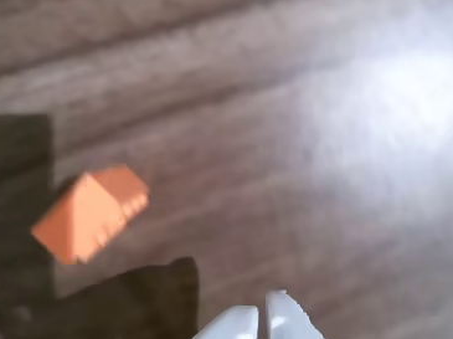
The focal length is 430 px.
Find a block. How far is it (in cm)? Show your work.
Pixel: (103, 200)
Edge pixels: (69, 190), (115, 235)
Apparent span = √((115 - 69)² + (235 - 190)²) = 64 px
Actual span ≈ 1.3 cm
Distance from the camera = focal length × actual span / apparent span = 430 × 1.3 / 64 = 8.7 cm
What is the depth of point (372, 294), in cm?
12.2
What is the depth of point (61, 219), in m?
0.087
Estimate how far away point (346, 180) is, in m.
0.124
